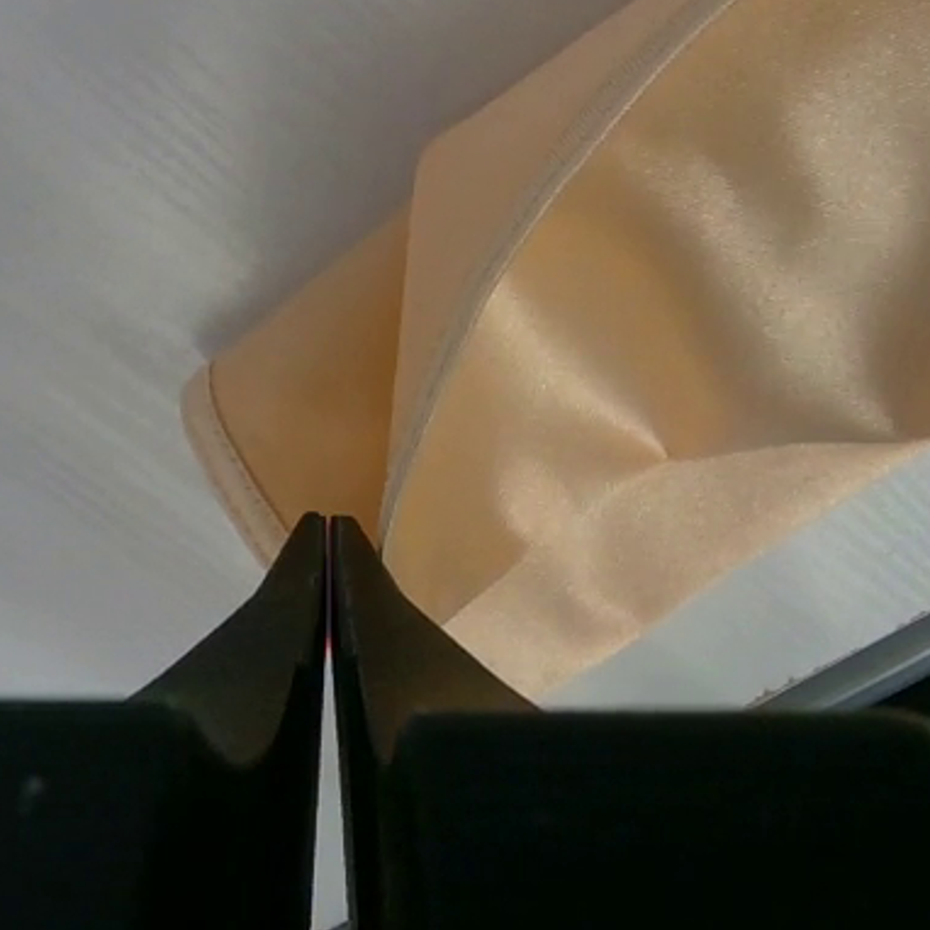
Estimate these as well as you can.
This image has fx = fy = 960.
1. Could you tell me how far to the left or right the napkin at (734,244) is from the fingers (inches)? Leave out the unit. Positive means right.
+2.7
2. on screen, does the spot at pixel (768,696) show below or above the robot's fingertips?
below
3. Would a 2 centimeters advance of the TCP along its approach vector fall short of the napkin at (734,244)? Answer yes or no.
yes
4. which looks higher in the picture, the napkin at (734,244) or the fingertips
the napkin at (734,244)
